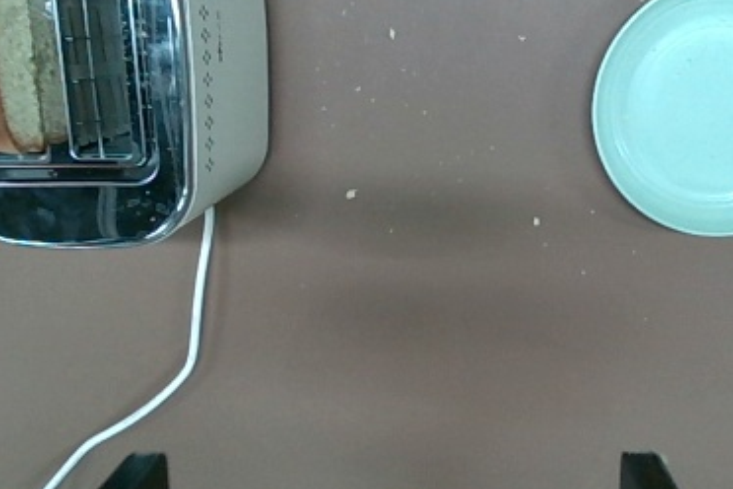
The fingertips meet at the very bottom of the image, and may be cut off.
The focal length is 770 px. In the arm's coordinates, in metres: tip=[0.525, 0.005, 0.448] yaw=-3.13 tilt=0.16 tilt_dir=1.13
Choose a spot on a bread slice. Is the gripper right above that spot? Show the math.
Bread slice: at (2, 28)
Where the gripper would land: (473, 124)
Error right in the image ≈ -0.236 m
Error up in the image ≈ 0.088 m
Image right, in the arm's axes = (cos(yaw), sin(yaw)) = (cos(-3.13), sin(-3.13)) = (-1.000, -0.012)
Image up, in the arm's axes = (-sin(yaw), cos(yaw)) = (0.012, -1.000)
Move = error right · image right + error up · image up = -0.236 · (-1.000, -0.012) + 0.088 · (0.012, -1.000) = (0.237, -0.085) m
Target = tip + move = (0.525, 0.005) + (0.237, -0.085) = (0.762, -0.080) m
Distance to move = √(0.237² + (-0.085)²) = 0.252 m
Lined up (within 0.02 m)? 0.252 ≥ 0.02, so no
